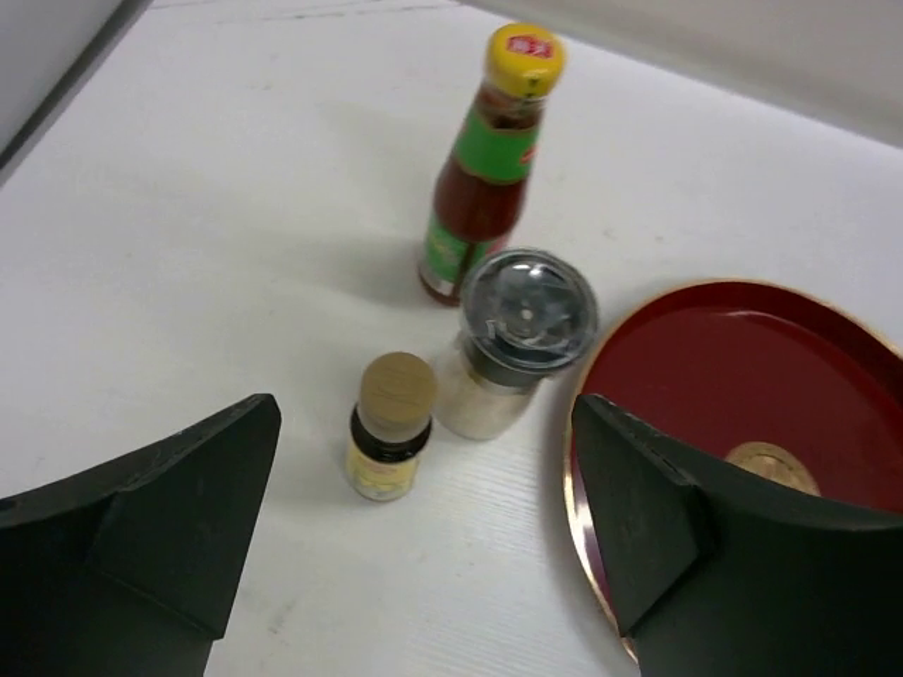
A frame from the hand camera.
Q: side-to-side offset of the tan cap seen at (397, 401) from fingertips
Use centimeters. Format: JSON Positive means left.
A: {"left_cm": 1.1}
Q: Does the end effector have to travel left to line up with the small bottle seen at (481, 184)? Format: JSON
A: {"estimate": false}
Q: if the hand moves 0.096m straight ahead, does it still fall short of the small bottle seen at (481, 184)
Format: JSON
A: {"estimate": true}
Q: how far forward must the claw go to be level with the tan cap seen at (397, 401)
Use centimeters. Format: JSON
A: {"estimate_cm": 3.1}
